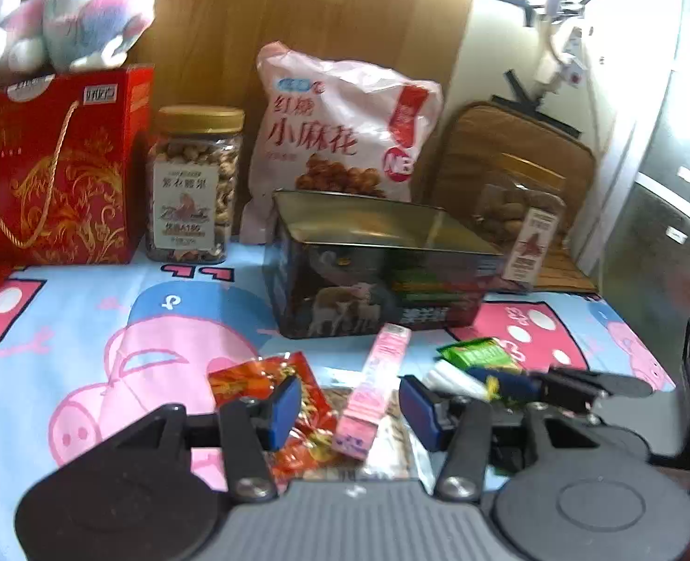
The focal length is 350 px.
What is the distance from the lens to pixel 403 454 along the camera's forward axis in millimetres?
190

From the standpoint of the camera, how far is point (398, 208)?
0.38 meters

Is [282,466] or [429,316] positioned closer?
[282,466]

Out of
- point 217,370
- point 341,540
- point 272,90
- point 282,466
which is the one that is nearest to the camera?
point 341,540

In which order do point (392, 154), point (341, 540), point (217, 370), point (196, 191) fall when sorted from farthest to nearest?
point (392, 154) → point (196, 191) → point (217, 370) → point (341, 540)

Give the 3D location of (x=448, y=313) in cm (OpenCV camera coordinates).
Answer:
(9.7, 3.0, 31.5)

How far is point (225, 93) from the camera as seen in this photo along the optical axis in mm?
354

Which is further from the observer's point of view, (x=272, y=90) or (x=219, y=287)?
(x=272, y=90)

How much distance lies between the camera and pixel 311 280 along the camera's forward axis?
24.6 cm

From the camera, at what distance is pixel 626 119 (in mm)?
468

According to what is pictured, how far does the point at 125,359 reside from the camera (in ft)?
0.68

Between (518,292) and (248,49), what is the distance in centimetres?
45.6

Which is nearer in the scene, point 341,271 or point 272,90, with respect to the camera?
point 341,271

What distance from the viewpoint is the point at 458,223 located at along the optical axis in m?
0.37

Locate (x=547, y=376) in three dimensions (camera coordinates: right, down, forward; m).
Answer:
(0.136, 0.063, 0.199)

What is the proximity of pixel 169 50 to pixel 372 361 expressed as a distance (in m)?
0.40

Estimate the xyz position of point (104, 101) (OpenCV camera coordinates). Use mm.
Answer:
(-205, -156, 214)

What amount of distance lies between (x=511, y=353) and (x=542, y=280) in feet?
0.75

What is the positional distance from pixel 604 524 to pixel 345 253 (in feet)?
0.72

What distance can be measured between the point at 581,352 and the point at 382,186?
311mm

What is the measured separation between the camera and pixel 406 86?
1.240 feet

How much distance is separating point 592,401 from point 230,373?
234mm

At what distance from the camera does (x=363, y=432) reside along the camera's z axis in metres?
0.17
